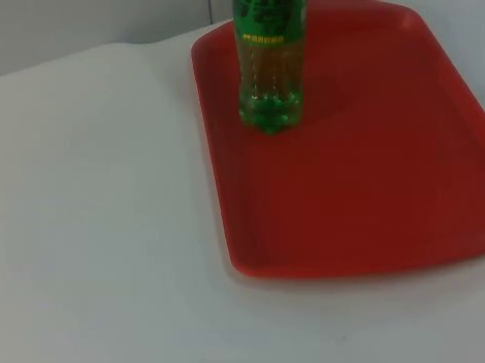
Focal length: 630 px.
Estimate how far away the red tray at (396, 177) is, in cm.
58.9
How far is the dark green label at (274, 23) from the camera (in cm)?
53.1
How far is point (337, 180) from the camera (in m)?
0.56
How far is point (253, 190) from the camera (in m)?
0.56
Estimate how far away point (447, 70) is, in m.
0.64
